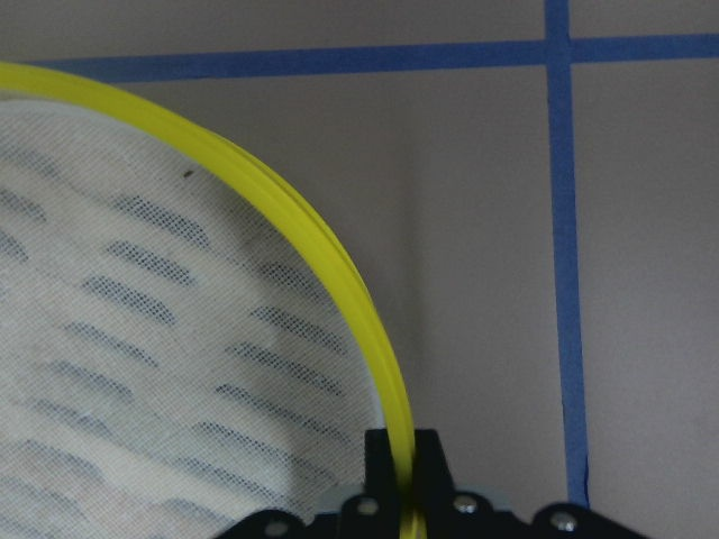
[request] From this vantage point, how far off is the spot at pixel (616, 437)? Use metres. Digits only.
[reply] 0.220
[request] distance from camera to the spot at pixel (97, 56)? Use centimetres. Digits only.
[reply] 19.8
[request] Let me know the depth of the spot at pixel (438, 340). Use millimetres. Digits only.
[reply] 213
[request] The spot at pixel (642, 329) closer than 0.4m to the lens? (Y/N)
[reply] Y.
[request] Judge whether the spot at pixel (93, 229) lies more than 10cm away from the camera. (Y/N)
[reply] Y.
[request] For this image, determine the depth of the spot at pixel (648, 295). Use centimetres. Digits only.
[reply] 21.7
